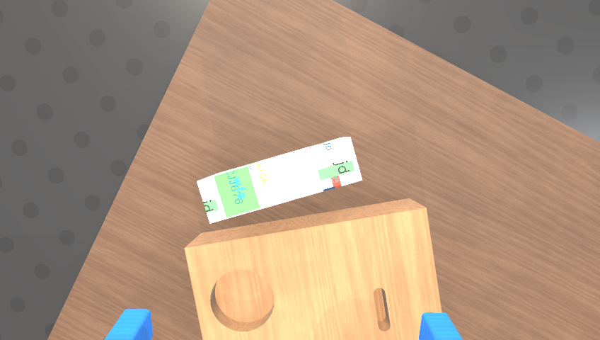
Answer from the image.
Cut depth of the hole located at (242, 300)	0.9 centimetres
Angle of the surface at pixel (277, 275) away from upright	90°
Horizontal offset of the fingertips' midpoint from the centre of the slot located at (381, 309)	4.3 centimetres
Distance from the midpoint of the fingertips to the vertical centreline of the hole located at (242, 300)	2.5 centimetres
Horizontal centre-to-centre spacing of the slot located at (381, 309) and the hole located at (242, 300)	6.3 centimetres
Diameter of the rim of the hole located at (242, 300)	2.9 centimetres
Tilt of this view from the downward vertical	5°
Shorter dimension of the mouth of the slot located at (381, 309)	0.5 centimetres
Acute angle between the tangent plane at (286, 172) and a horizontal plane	0°
